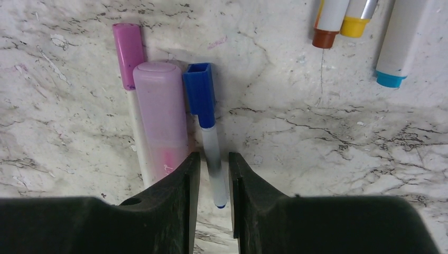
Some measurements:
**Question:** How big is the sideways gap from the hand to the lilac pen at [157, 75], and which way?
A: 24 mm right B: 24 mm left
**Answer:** B

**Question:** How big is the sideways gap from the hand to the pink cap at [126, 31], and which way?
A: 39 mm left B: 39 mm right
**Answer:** A

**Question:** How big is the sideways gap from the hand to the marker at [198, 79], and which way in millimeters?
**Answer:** 6 mm left

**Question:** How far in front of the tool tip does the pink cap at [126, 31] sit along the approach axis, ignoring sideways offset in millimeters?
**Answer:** 20 mm

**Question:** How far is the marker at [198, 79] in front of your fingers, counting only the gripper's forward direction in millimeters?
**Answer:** 5 mm

